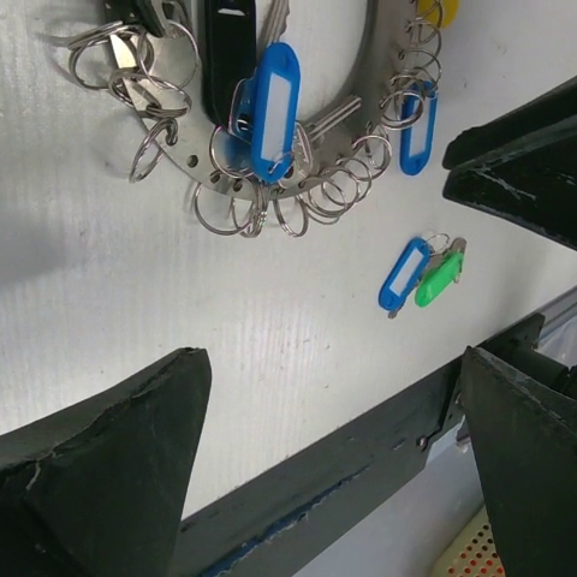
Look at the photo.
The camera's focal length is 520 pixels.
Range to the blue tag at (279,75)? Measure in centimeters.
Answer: About 19.4 cm.
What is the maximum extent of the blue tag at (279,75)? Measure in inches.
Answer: About 2.0 in.
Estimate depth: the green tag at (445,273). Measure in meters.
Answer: About 0.369 m.
